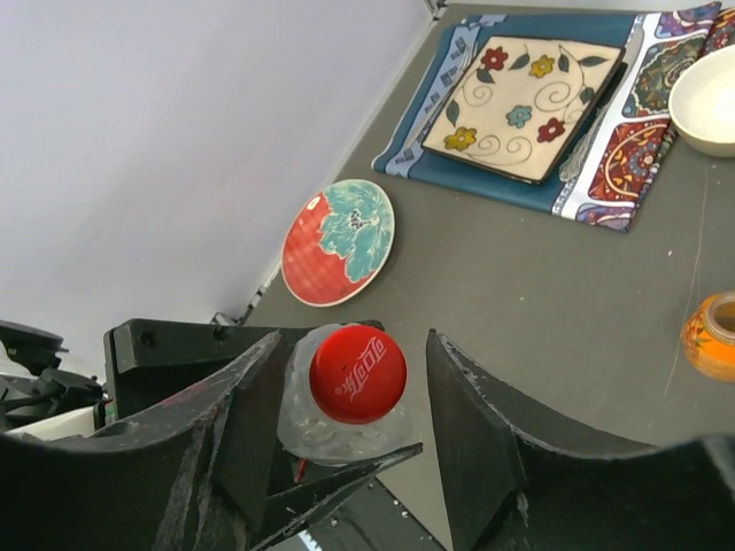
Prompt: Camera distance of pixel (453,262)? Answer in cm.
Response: It's about 61.3 cm away.

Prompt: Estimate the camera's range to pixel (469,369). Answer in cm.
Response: 11.0 cm.

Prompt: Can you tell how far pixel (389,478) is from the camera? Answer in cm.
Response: 55.5 cm or so.

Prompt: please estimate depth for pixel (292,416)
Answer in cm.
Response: Roughly 17.9 cm from the viewpoint.

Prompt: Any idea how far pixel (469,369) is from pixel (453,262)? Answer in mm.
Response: That's roughly 513 mm.

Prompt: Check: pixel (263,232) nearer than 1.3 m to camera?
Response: Yes.

